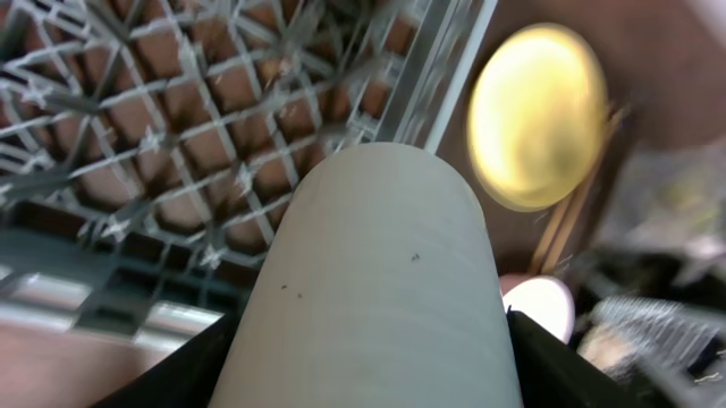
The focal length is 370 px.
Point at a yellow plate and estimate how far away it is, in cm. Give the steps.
Location: (538, 108)
Endpoints: (537, 25), (537, 209)
Size in the image = 209 - 25 = 184 px
Real size ≈ 20.4 cm
Distance from the camera = focal length * real size / size in the image = 370 * 20.4 / 184 = 41.0 cm
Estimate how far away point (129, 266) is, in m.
0.275
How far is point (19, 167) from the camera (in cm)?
24.7
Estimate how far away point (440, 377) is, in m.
0.063
